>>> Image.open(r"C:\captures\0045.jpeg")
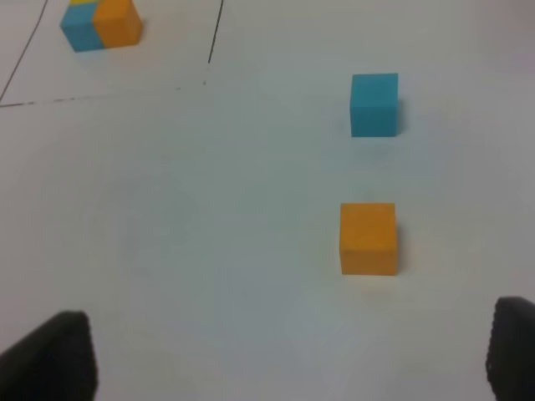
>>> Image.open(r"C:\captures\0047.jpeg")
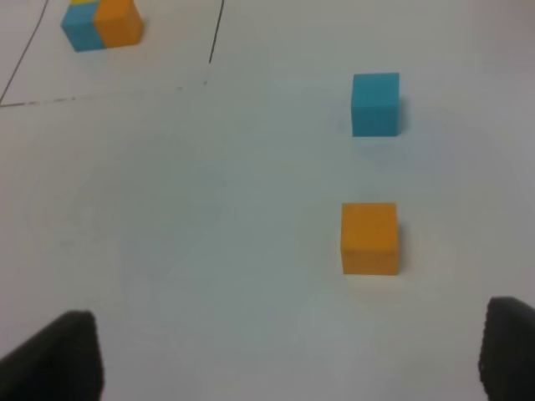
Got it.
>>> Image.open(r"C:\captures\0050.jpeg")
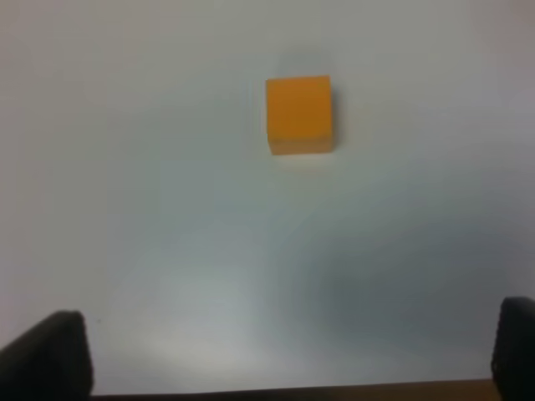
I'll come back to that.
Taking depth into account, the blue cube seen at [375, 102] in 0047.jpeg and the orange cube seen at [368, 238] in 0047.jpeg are 13.7 cm apart.
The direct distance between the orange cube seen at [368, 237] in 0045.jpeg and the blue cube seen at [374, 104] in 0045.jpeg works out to 13.4 cm.
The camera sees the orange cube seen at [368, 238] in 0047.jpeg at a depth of 36.0 cm.
